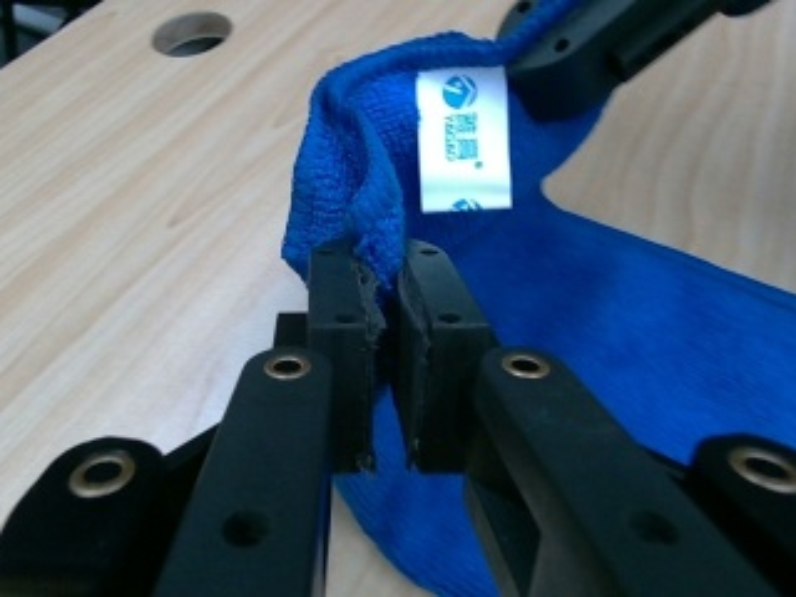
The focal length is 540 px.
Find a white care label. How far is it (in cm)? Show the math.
Pixel: (461, 93)
Edges: (460, 70), (467, 210)
Apparent size = sqrt((467 - 460)^2 + (210 - 70)^2) = 140 px
Actual size: about 3.3 cm
Depth = focal length * actual size / apparent size = 540 * 3.3 / 140 = 12.7 cm
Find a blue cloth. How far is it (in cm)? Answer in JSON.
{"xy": [707, 354], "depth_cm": 17.6}
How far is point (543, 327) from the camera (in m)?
0.188
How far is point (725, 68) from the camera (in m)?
0.267
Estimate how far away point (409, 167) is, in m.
0.130
